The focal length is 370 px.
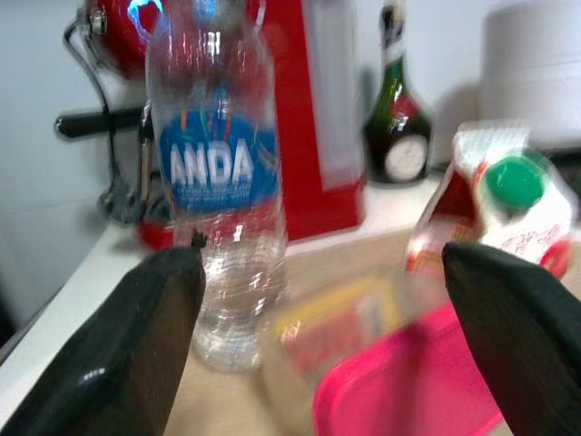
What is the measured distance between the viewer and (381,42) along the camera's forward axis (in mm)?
493

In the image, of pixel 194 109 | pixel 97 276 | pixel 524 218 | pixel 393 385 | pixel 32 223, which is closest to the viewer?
pixel 393 385

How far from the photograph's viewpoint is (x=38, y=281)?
21.27 inches

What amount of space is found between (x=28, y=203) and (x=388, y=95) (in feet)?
1.696

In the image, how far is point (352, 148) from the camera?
1.264 feet

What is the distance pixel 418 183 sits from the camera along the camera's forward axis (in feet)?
1.688

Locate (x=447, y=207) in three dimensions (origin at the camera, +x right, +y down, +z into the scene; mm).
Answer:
(80, -6, 194)

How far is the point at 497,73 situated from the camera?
452 millimetres

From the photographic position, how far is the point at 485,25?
0.464 m

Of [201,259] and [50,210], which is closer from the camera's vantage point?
[201,259]

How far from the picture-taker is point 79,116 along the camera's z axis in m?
0.389

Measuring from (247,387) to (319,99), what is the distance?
0.256 meters

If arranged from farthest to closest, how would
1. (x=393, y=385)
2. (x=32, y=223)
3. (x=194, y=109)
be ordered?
(x=32, y=223)
(x=194, y=109)
(x=393, y=385)

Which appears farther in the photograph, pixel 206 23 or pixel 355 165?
pixel 355 165

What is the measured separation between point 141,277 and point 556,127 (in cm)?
49.3

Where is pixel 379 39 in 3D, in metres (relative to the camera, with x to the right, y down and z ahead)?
(0.124, -0.263, 0.537)

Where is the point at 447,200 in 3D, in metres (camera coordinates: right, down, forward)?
(0.080, -0.010, 0.192)

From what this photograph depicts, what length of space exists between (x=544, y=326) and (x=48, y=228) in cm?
60.7

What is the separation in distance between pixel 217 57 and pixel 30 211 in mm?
485

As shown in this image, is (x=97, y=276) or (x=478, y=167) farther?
(x=97, y=276)

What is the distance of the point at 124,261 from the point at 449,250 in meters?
0.382

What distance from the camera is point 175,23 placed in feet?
0.534

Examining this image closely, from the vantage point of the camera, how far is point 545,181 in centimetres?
18.7
